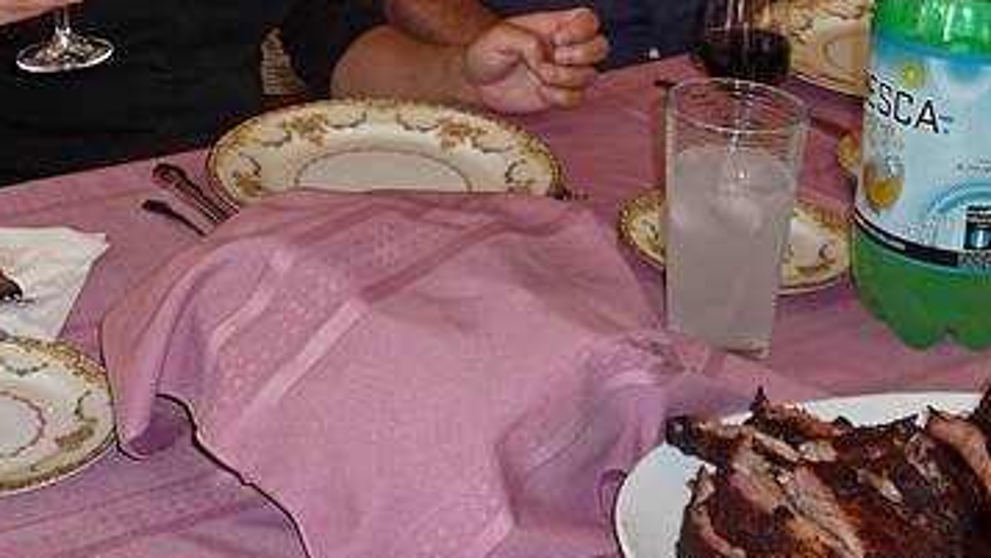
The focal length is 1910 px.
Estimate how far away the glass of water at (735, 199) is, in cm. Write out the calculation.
Edges: (741, 82), (704, 346)
Real size across the view ≈ 17.7 cm
Size in pixels = √((741 − 704)² + (346 − 82)²) = 267 px
Depth = focal length × real size / size in pixels = 1910 × 17.7 / 267 = 126.6 cm
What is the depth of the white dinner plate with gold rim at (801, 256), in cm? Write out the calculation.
Edges: (618, 237), (849, 249)
Real size across the view ≈ 17.5 cm
Size in pixels = √((849 − 618)² + (249 − 237)²) = 231 px
Depth = focal length × real size / size in pixels = 1910 × 17.5 / 231 = 144.7 cm
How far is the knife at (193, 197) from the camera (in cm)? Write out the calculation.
Edges: (156, 164), (227, 220)
Real size across the view ≈ 7.3 cm
Size in pixels = √((227 − 156)² + (220 − 164)²) = 90 px
Depth = focal length × real size / size in pixels = 1910 × 7.3 / 90 = 154.9 cm
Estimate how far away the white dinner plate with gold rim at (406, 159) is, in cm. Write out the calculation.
Edges: (207, 160), (547, 146)
Real size across the view ≈ 29.0 cm
Size in pixels = √((547 − 207)² + (160 − 146)²) = 340 px
Depth = focal length × real size / size in pixels = 1910 × 29.0 / 340 = 162.9 cm
